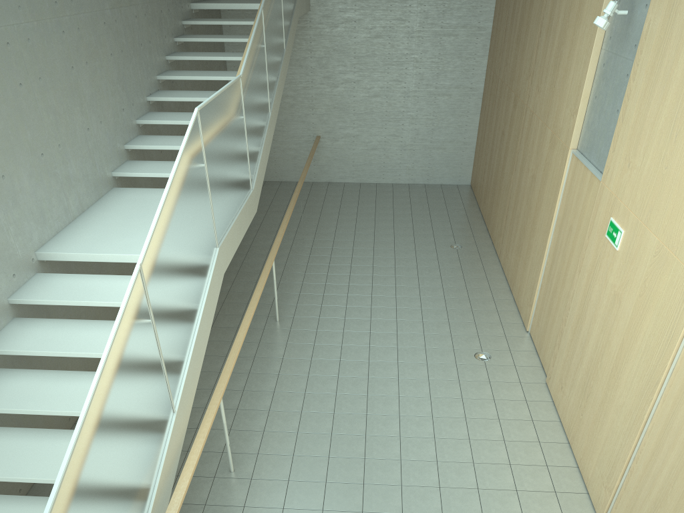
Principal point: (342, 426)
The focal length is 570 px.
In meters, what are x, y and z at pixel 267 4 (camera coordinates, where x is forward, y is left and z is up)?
(6.27, 0.82, 4.66)

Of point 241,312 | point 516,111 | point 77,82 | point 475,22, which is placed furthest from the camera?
point 475,22

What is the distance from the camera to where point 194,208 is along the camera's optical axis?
13.2 feet

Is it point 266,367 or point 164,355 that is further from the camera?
point 266,367

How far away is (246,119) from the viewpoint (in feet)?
18.0

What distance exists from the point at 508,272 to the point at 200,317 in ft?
16.9

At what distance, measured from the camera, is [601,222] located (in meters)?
4.70

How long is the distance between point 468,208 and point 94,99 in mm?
6701

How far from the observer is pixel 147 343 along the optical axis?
3272 millimetres

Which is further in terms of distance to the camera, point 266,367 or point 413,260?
point 413,260

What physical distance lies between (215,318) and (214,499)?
3.13m

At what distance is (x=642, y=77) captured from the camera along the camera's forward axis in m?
4.07

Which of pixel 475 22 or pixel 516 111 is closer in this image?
pixel 516 111

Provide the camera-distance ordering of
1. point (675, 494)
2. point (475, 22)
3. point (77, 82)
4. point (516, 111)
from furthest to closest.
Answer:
point (475, 22) → point (516, 111) → point (77, 82) → point (675, 494)

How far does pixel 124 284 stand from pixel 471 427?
3329mm

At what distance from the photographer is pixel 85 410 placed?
2583 mm

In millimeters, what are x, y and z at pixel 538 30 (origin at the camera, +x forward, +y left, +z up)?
(6828, -2367, 4765)

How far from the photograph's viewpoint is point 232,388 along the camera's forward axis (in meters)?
5.94

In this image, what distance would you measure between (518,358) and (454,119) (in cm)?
660

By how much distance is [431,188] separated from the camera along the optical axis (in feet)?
36.8

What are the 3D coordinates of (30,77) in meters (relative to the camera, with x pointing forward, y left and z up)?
(4.59, 2.52, 2.82)

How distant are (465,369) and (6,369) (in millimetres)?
4344

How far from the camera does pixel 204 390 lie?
5.91 meters
